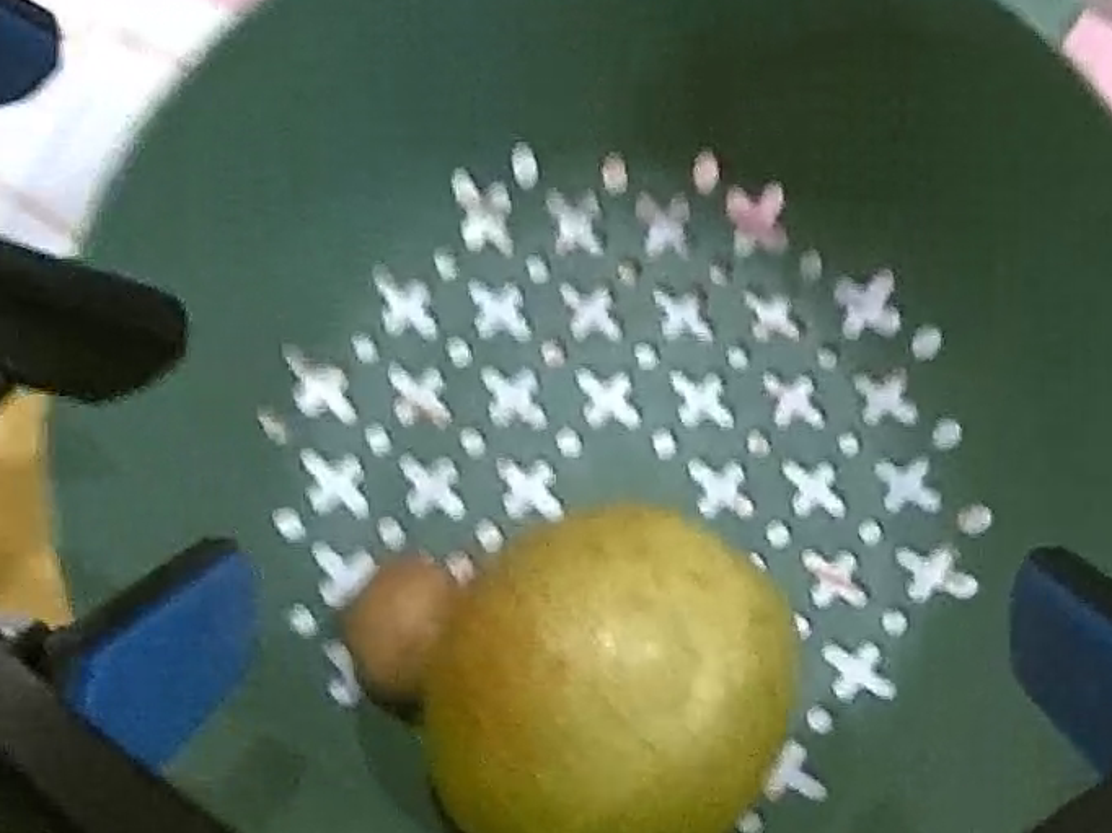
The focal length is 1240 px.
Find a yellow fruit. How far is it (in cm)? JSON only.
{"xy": [615, 687], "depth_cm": 18.5}
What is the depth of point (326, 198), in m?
0.24
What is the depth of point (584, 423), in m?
0.26
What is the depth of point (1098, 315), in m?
0.22
